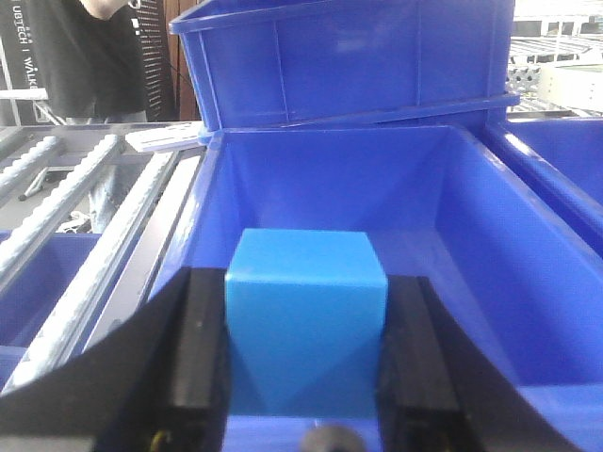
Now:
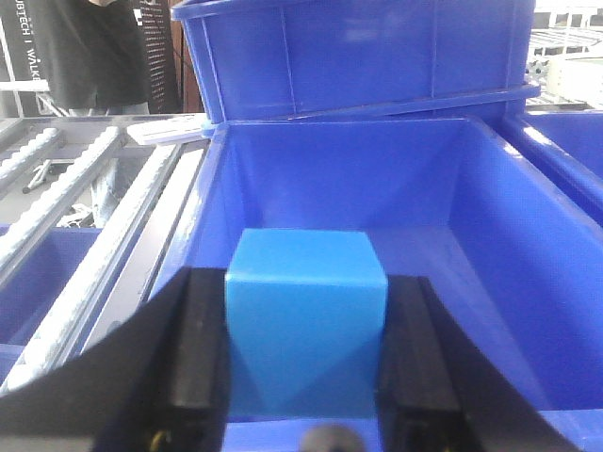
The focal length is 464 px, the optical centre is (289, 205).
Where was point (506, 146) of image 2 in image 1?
[486, 153]
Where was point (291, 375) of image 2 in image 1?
moved
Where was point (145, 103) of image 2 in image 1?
[143, 111]
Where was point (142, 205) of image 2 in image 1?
[141, 210]
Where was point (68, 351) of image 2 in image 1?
[70, 349]
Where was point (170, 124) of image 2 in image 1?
[167, 132]
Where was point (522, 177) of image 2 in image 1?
[501, 181]
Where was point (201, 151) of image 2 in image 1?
[197, 157]
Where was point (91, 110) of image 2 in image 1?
[90, 119]
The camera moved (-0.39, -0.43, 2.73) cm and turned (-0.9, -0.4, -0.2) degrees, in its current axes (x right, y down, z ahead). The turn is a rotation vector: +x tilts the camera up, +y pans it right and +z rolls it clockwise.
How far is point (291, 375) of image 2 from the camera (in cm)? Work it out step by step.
In image 1: it moved, so can't triangulate
Depth ≈ 10.4 cm
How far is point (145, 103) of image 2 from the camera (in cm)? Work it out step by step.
In image 1: (143, 111)
Lens distortion: small
With the camera's turn undone = (143, 111) rotated by (0.9, 0.4, 0.2) degrees = (146, 103)
Parallax in x = 146 - 145 = 1 px, too small to triangulate
Depth ≈ 151.7 cm
